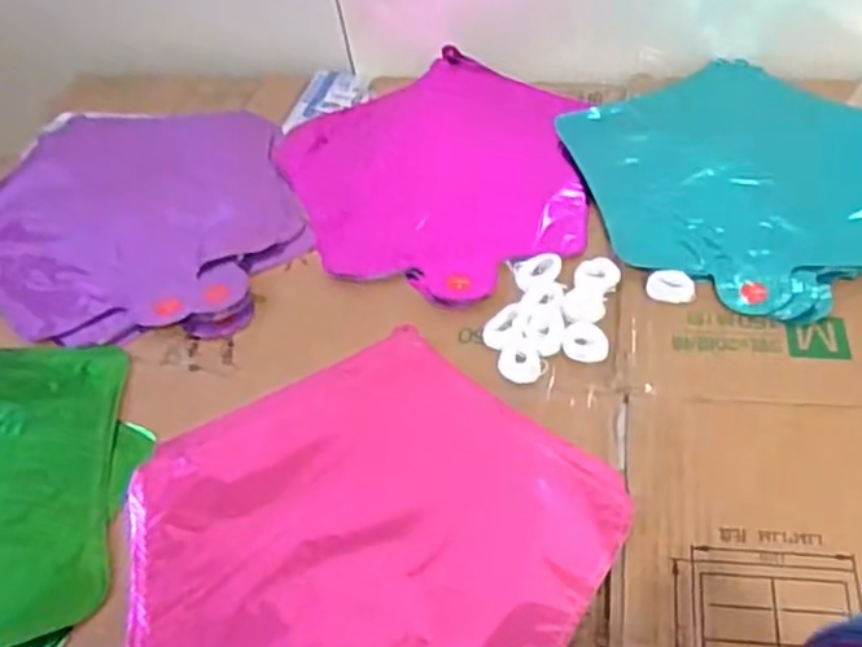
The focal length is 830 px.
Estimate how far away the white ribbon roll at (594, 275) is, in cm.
50.2
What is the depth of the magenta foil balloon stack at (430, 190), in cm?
58.9
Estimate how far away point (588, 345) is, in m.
0.463
